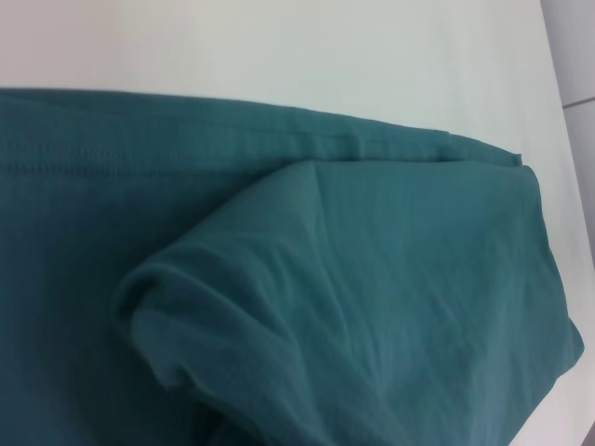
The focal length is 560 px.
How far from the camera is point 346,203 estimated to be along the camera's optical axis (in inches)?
11.26

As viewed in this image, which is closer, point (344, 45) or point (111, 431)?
point (111, 431)

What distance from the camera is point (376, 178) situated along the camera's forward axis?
1.032 feet

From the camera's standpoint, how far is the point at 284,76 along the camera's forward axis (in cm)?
28.2

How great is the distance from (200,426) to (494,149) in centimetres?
40.9

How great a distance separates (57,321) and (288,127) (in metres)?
0.15

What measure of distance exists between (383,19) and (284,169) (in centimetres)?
18.4

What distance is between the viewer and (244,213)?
0.22 meters

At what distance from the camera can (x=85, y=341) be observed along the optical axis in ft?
0.57

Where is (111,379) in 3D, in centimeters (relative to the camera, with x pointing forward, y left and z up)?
(17.8, 5.6, -4.8)

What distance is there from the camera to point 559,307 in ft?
1.68

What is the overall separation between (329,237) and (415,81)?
19.3 cm

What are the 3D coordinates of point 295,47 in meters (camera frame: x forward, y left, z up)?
(0.294, -0.002, 0.093)

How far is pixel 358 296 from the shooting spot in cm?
27.6

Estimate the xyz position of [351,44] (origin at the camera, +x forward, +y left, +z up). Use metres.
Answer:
(0.344, -0.037, 0.111)

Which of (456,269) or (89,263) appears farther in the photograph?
(456,269)

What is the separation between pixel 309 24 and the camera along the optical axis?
1.013 feet

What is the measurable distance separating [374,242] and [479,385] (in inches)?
4.81

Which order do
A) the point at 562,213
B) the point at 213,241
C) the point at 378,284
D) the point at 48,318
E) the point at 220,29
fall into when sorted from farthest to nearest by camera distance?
the point at 562,213 > the point at 378,284 > the point at 220,29 > the point at 213,241 > the point at 48,318

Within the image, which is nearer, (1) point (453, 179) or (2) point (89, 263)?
(2) point (89, 263)

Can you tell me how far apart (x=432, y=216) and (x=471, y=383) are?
10.4 cm

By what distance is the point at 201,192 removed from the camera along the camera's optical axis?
222 mm

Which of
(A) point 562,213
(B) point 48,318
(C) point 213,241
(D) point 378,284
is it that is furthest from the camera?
(A) point 562,213
